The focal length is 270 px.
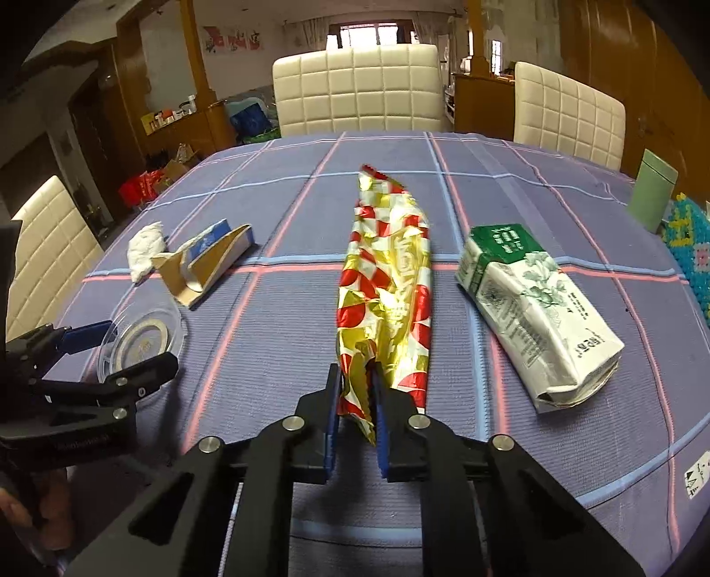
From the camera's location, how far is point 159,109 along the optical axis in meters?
1.58

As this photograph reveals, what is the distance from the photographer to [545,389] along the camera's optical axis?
0.310 ft

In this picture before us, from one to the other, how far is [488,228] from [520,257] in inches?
1.00

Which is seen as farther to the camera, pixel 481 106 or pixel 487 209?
pixel 481 106

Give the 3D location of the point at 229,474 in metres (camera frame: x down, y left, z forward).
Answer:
(0.050, 0.036, 0.061)

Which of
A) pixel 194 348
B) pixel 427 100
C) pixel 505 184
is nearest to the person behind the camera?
pixel 194 348

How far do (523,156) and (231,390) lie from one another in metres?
0.49

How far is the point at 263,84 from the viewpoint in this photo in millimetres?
3335

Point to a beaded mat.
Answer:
[692, 240]

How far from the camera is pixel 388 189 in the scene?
7.85 inches

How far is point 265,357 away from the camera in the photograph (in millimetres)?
148

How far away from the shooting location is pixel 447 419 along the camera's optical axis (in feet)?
0.38

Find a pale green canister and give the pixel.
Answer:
(652,195)

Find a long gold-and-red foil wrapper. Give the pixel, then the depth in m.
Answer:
(386, 284), 0.161 m

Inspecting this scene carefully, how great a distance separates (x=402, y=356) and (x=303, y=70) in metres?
0.67

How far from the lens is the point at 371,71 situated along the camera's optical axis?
0.45m

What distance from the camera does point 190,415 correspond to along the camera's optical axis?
0.12m

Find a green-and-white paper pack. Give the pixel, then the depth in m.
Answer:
[533,311], 0.104 m

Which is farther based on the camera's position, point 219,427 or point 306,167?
point 306,167

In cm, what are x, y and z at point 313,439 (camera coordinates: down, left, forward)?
(4.1, 1.2, 7.3)

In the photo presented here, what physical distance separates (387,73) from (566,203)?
1.556ft
